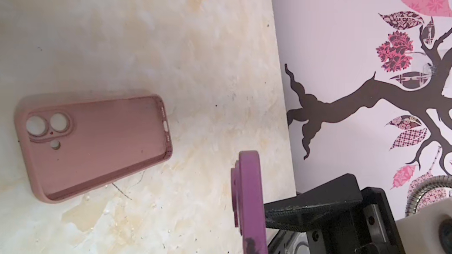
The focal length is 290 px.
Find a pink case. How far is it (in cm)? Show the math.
Pixel: (114, 139)
Opposite edges: (22, 154), (167, 124)
Size in the image = √((167 − 22)² + (154 − 124)²) = 148 px
True size ≈ 15.1 cm
Depth = focal length × true size / size in the image = 290 × 15.1 / 148 = 29.6 cm
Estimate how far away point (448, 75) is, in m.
0.661
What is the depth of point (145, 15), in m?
0.340
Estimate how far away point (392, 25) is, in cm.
68.3
